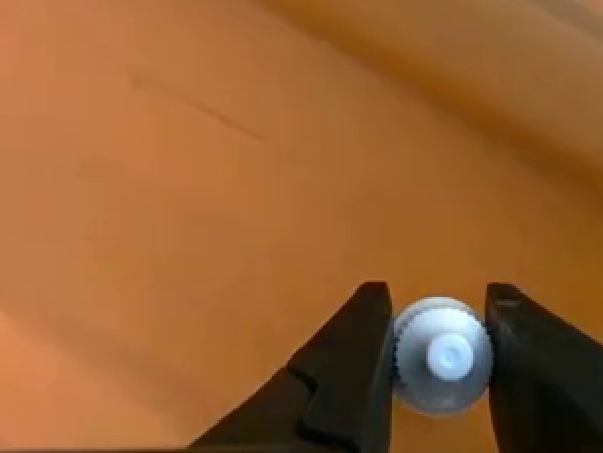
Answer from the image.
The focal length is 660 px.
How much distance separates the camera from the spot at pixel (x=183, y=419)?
14.3 centimetres
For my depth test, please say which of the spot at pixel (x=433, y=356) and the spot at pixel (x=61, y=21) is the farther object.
the spot at pixel (x=61, y=21)
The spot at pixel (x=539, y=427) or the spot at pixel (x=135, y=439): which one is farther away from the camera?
the spot at pixel (x=135, y=439)
